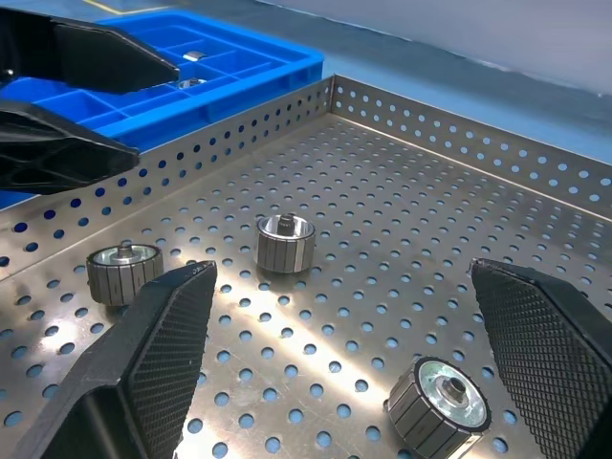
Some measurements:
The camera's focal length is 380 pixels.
- the spot at pixel <229, 166> observed depth: 34 cm
- sensor-to-spot at pixel <32, 44> distance: 16 cm
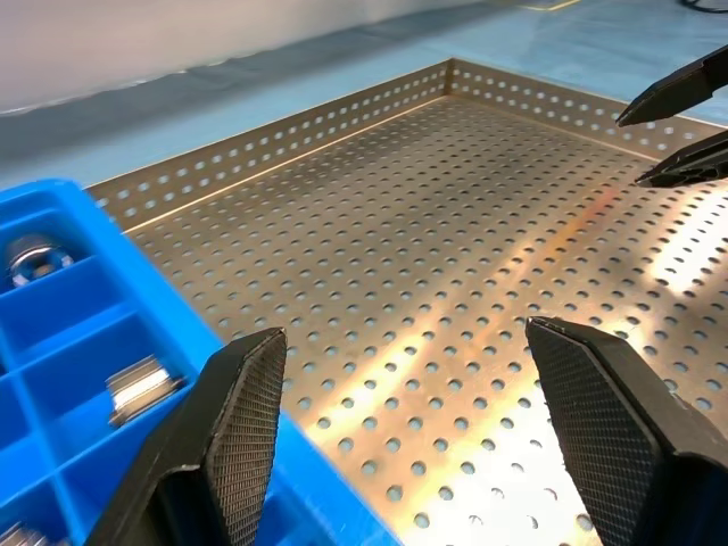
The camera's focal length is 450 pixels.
- the spot at pixel <127, 330> observed depth: 21 cm
- sensor-to-spot at pixel <196, 530> distance: 6 cm
